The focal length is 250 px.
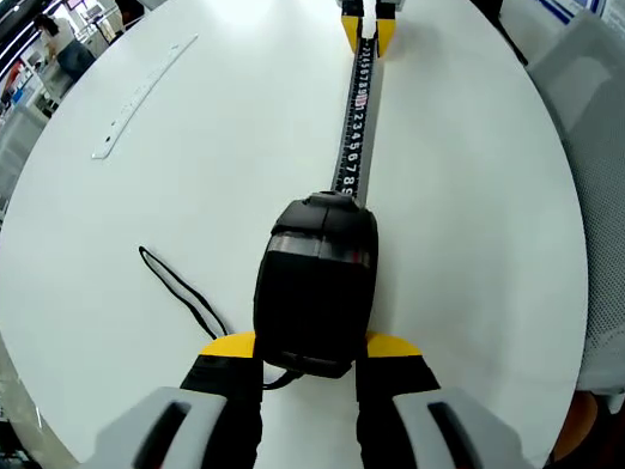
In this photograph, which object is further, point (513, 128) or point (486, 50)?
point (486, 50)

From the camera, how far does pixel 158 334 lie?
0.538ft

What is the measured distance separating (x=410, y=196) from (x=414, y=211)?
0.012 m

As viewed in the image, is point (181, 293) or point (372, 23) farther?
point (372, 23)

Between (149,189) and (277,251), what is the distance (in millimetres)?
204

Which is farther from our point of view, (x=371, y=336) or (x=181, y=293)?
(x=181, y=293)

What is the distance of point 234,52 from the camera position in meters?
0.279

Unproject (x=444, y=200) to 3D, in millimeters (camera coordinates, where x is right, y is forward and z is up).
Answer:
(100, 172, 25)

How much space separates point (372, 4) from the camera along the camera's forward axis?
1.001 feet

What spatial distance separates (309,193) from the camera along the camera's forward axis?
0.187 metres

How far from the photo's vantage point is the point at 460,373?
13.2cm

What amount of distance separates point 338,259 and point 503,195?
0.179 m

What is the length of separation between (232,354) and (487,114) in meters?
0.294

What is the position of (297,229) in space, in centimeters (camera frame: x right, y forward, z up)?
(-0.5, 8.5, 0.2)

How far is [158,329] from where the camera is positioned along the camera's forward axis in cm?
16.5

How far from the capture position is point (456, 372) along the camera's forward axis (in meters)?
0.132

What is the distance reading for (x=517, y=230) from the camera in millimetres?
156

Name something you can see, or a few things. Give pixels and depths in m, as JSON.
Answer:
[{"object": "case", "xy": [314, 279], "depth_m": 0.079}]
